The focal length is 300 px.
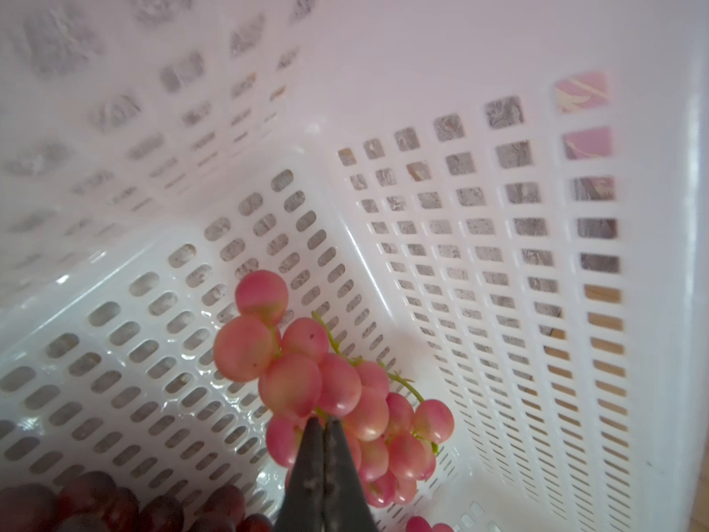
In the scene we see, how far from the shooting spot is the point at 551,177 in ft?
0.26

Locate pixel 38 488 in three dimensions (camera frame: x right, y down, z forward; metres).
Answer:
(-0.095, 0.063, 0.081)

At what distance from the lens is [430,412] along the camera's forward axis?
143mm

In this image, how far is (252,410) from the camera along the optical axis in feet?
0.45

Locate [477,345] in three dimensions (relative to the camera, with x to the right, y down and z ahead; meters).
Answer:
(0.055, 0.034, 0.143)

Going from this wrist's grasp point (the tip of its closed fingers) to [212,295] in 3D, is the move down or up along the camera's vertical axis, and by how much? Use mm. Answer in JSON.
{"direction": "up", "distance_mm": 38}

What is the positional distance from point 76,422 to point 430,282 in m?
0.15

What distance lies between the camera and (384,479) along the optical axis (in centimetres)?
13.3

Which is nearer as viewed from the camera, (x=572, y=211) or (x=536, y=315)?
(x=572, y=211)

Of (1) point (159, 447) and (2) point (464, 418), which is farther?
(2) point (464, 418)

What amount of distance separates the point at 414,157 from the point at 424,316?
0.08 metres

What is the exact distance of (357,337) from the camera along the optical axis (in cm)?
15.9

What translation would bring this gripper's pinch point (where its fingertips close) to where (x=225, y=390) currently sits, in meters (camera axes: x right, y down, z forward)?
(-0.048, 0.003, 0.032)

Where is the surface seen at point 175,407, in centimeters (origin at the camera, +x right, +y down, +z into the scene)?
(-7.5, 5.5, 11.8)

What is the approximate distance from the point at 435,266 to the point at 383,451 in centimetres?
7.6

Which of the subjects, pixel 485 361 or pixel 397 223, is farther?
pixel 485 361

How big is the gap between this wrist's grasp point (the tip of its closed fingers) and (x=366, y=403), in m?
0.02

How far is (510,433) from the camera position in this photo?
177 millimetres

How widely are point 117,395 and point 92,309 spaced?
34 mm

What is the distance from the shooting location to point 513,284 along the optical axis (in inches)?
4.21

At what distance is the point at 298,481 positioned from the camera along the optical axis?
0.07m

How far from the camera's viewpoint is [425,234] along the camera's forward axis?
116 millimetres

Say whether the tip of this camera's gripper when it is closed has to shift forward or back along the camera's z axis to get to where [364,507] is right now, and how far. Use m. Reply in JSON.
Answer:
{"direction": "back", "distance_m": 0.033}

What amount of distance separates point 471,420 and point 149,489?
177 millimetres

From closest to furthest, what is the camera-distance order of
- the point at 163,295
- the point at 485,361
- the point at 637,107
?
the point at 637,107 → the point at 163,295 → the point at 485,361

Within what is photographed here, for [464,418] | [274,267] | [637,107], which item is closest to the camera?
[637,107]
